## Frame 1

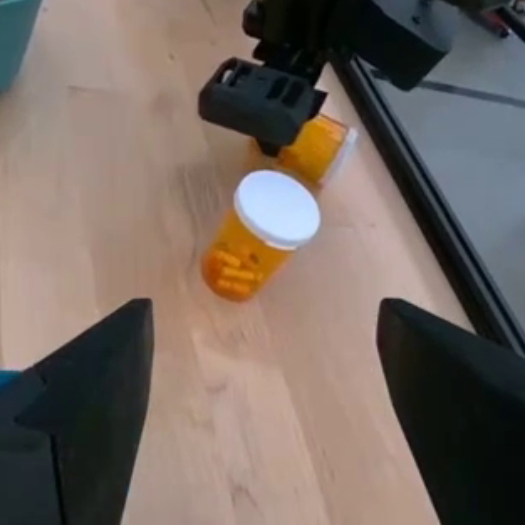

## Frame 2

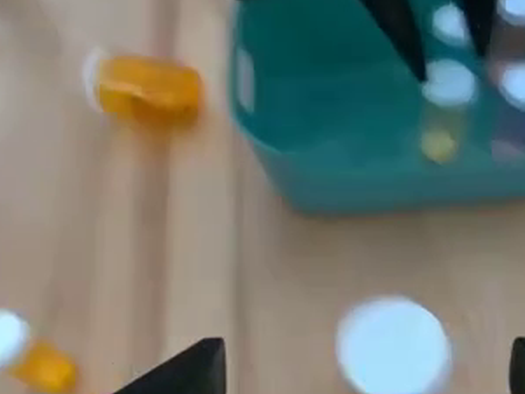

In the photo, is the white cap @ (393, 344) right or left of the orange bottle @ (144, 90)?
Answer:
right
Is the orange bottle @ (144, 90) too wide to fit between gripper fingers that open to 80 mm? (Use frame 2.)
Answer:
no
